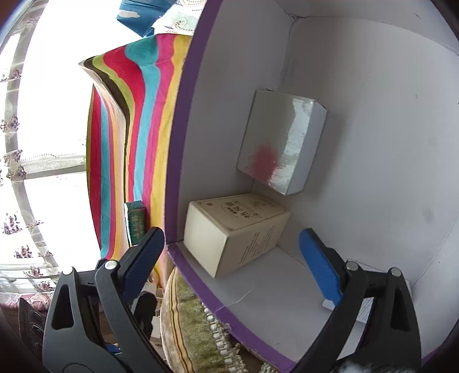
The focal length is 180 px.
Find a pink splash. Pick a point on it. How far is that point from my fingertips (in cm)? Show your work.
Where the fingertips would meet: at (234, 227), depth ~ 12.9 cm
Pink splash: at (265, 158), depth ~ 12.4 cm
Forward = object depth - fingertip depth = 12.4 - 12.9 = -0.5 cm
Right of the fingertips ~ 2.2 cm
Down from the fingertips ~ -5.1 cm
Total distance = sqrt(forward**2 + right**2 + down**2) = sqrt((-0.5)**2 + 2.2**2 + (-5.1)**2) = 5.6 cm
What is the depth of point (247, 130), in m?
0.134
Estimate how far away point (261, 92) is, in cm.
12.0
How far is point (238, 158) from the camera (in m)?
0.143
